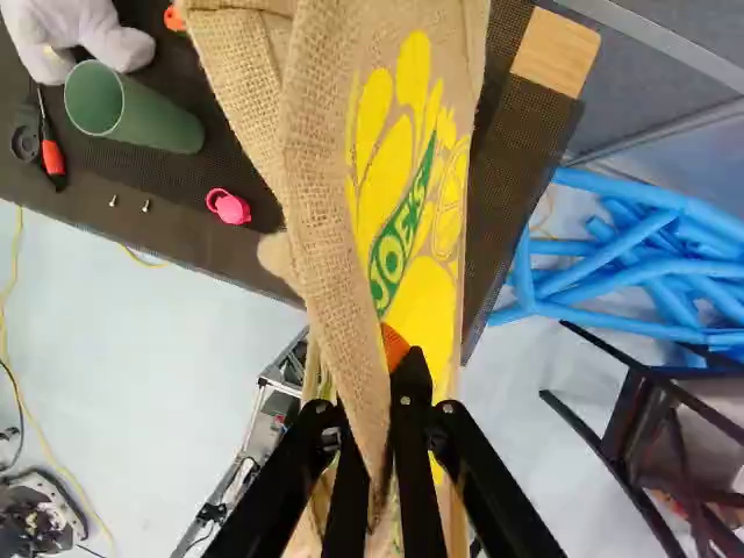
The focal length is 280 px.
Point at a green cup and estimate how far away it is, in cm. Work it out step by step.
Location: (112, 107)
Edge pixels: (119, 140), (146, 87)
Size in the image = √((146 - 119)² + (140 - 87)²) = 59 px
Physical size ≈ 7.8 cm
Distance = focal length · physical size / size in the image = 280 · 7.8 / 59 = 37.0 cm
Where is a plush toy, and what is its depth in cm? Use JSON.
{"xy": [120, 43], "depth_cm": 40.6}
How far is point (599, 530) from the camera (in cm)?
142.1
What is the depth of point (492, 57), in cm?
43.7
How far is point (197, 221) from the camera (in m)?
0.53
